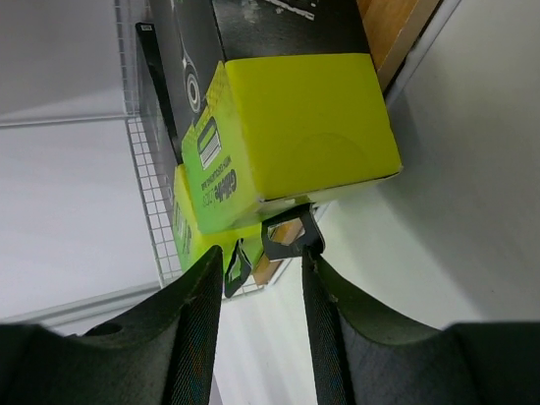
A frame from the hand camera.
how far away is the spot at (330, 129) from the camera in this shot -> 4.8 in.
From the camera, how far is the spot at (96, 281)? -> 24.8 in.
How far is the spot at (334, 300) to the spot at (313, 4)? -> 3.8 in.
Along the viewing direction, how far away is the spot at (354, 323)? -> 2.9 in.
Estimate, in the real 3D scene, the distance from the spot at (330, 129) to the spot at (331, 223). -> 3.7 in.
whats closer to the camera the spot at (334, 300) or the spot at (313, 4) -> The spot at (334, 300).
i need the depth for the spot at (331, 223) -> 8.2 in.
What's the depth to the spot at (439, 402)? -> 1.5 in.
